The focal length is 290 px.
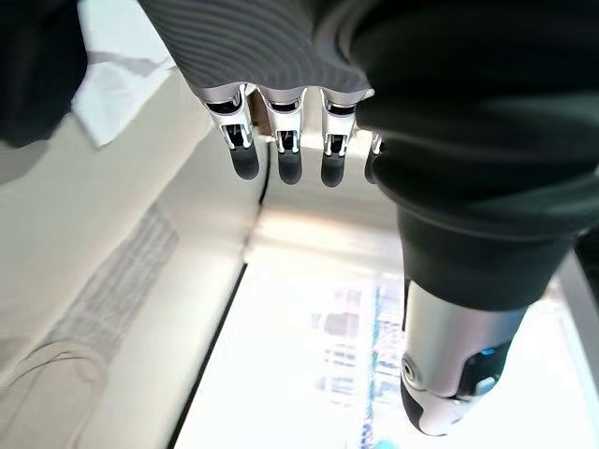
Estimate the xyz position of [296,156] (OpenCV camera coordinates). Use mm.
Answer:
(-6, -46, 156)

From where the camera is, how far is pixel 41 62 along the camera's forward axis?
23.8 cm

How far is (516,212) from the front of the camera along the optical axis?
0.153ft

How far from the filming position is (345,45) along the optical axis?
2.40 inches

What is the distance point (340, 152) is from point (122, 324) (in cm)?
132.5

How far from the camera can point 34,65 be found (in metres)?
0.231

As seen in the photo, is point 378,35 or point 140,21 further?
point 140,21

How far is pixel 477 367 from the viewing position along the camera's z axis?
68 mm

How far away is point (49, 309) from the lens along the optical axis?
0.426 m

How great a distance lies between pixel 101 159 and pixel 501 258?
1.560 ft

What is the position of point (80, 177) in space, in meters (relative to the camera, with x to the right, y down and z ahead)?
(-0.292, -0.083, 0.371)

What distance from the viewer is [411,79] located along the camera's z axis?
51 millimetres

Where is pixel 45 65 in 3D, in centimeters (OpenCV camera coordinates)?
(-22.4, -15.1, 24.3)

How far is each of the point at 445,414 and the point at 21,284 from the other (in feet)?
1.609

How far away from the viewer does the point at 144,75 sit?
0.399m

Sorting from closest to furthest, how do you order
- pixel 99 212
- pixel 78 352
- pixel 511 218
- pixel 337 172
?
pixel 511 218, pixel 337 172, pixel 99 212, pixel 78 352

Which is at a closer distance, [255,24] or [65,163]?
[255,24]

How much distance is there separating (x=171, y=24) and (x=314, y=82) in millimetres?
38

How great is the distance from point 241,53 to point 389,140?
46 millimetres

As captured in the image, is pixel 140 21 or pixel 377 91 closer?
pixel 377 91

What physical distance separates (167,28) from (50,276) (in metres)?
0.460

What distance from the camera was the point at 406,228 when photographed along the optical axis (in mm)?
62

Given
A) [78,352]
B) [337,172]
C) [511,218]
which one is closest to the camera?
[511,218]
